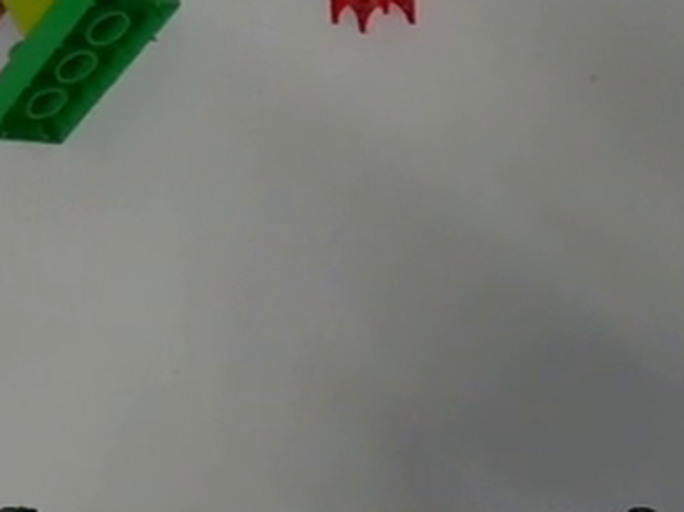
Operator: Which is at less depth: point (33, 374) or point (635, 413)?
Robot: It looks like point (635, 413) is nearer.
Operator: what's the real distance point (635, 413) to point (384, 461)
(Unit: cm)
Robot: Looks like 7 cm.
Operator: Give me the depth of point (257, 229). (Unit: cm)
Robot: 28 cm from the camera.
